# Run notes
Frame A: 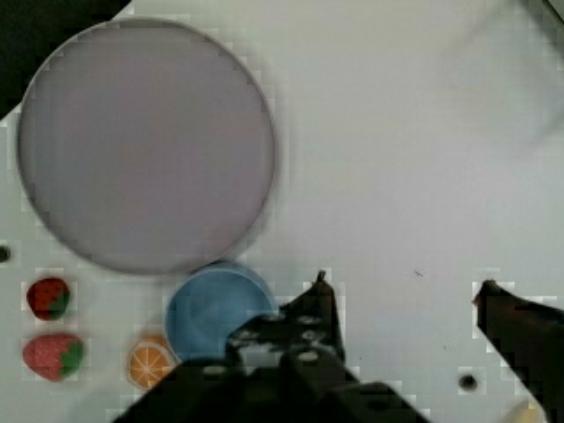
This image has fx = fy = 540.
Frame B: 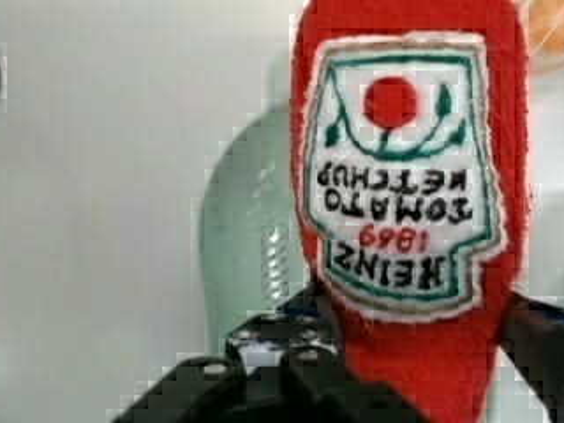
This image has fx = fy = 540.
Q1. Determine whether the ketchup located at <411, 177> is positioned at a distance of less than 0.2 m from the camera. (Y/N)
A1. Y

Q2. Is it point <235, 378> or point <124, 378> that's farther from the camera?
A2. point <124, 378>

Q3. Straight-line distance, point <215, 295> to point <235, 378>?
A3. 0.264 m

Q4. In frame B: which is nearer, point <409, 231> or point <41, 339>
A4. point <409, 231>

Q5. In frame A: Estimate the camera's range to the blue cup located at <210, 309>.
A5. 0.532 m

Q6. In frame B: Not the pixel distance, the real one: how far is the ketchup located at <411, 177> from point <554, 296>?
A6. 0.296 m

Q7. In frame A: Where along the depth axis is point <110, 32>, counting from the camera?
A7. 0.525 m

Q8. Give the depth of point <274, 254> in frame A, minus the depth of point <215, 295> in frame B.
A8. 0.179 m

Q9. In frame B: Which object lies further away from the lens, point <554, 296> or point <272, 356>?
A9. point <554, 296>

